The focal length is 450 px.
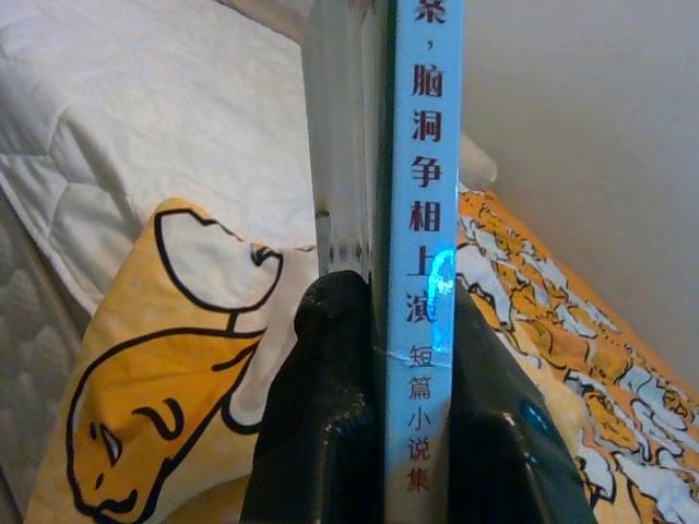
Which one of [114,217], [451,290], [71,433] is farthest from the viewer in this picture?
[114,217]

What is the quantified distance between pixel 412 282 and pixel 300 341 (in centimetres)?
2.4

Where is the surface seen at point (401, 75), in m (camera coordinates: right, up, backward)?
(0.007, 0.026, -0.062)

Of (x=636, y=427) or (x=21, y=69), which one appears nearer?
(x=21, y=69)

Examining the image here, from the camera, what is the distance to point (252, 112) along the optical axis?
743 mm

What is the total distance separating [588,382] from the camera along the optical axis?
758mm

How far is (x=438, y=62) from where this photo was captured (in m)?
0.06

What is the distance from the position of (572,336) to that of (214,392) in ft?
2.35

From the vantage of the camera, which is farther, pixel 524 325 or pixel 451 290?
pixel 524 325

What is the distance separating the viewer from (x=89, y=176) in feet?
1.42

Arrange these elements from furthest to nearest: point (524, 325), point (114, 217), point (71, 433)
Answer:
point (524, 325) → point (114, 217) → point (71, 433)

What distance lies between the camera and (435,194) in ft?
0.20

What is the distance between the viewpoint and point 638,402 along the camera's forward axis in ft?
2.80

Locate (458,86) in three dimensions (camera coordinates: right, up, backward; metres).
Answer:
(0.015, 0.025, -0.062)

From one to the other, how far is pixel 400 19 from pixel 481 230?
1.03m

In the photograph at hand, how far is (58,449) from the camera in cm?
31.2

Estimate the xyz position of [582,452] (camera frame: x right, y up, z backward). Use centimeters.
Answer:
(28.2, -23.3, -54.3)

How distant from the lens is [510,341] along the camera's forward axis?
586mm

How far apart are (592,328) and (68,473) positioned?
107.6cm

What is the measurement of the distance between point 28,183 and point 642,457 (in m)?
0.87

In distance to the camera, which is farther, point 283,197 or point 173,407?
point 283,197

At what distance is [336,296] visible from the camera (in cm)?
8.0
